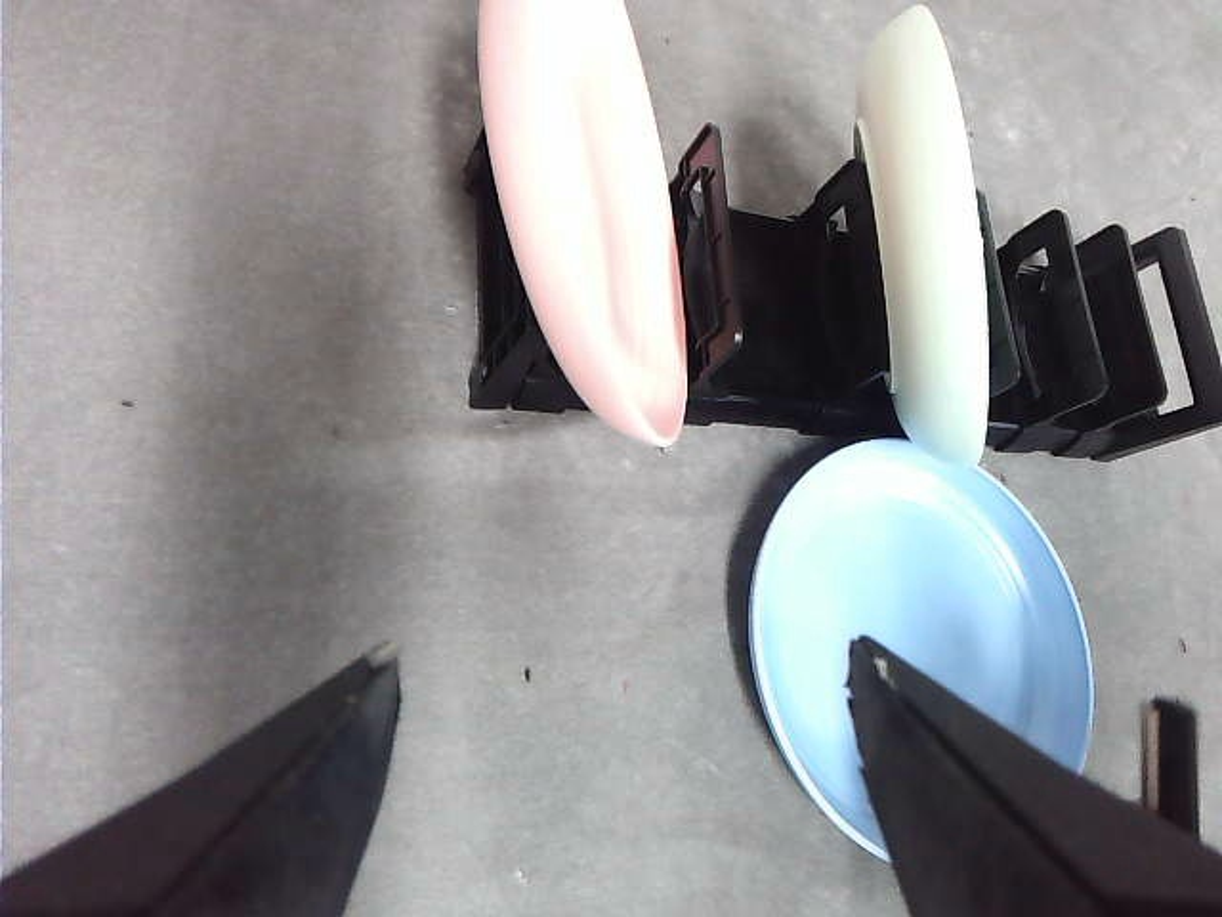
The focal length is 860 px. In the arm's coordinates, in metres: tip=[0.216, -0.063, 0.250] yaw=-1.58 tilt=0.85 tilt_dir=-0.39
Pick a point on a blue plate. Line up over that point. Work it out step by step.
Blue plate: at (898, 545)
Going straight down, the gripper lands at: (383, 778)
Error right in the picture ≈ 0.240 m
Error up in the picture ≈ 0.114 m
Picture right, in the arm's axes = (cos(yaw), sin(yaw)) = (cos(-1.58), sin(-1.58)) = (-0.009, -1.000)
Picture up, in the arm's axes = (-sin(yaw), cos(yaw)) = (1.000, -0.009)
Move = error right × picture right + error up × picture up = 0.240 × (-0.009, -1.000) + 0.114 × (1.000, -0.009) = (0.112, -0.241) m
New position = tip + move = (0.216, -0.063) + (0.112, -0.241) = (0.328, -0.304) m
Length of the move = √(0.112² + (-0.241)²) = 0.266 m
Lined up to begin with (within 0.02 m)? 0.266 ≥ 0.02, so no
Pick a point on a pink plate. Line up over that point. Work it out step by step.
Pink plate: at (575, 151)
Going straight down, the gripper lands at: (383, 778)
Error right in the picture ≈ 0.019 m
Error up in the picture ≈ 0.178 m
Picture right, in the arm's axes = (cos(yaw), sin(yaw)) = (cos(-1.58), sin(-1.58)) = (-0.009, -1.000)
Picture up, in the arm's axes = (-sin(yaw), cos(yaw)) = (1.000, -0.009)
Move = error right × picture right + error up × picture up = 0.019 × (-0.009, -1.000) + 0.178 × (1.000, -0.009) = (0.178, -0.021) m
New position = tip + move = (0.216, -0.063) + (0.178, -0.021) = (0.394, -0.084) m
Length of the move = √(0.178² + (-0.021)²) = 0.179 m
Lined up to begin with (within 0.02 m)? 0.179 ≥ 0.02, so no
